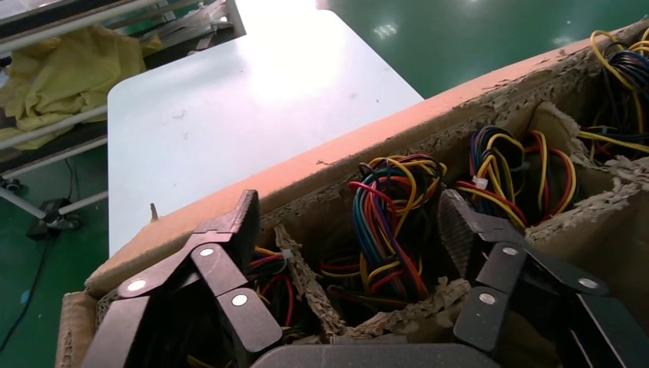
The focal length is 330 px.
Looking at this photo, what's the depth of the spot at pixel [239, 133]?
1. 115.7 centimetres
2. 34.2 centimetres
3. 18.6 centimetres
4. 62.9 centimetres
4
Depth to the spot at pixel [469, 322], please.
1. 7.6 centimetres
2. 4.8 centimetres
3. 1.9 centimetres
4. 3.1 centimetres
1
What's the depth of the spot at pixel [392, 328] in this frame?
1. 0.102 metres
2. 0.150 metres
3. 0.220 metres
2
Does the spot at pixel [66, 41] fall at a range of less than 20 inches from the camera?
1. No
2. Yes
1
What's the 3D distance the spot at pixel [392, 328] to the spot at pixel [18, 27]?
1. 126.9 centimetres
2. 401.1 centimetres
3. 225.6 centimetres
1
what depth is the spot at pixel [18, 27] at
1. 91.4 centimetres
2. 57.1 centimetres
1
